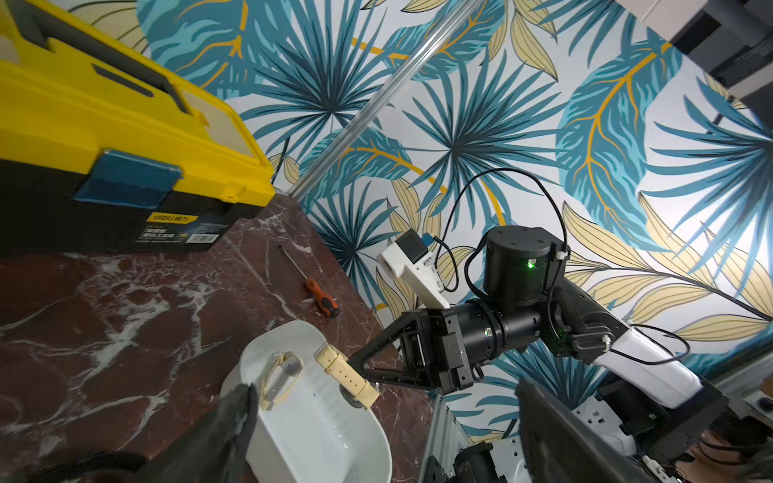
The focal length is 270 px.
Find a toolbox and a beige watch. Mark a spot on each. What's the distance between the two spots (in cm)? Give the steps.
Toolbox: pixel (125, 117), depth ≈ 23.3 cm
Beige watch: pixel (343, 371), depth ≈ 22.7 cm
Gap across the image ≈ 27.7 cm
Depth gap = 23.3 − 22.7 = 0.6 cm
Total distance = √(gap across the image² + depth gap²) = √(27.7² + 0.6²) = 27.7 cm
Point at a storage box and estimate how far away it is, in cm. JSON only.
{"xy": [319, 439], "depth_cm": 39.0}
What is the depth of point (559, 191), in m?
0.680
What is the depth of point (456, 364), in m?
0.235
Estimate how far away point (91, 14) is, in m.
0.334
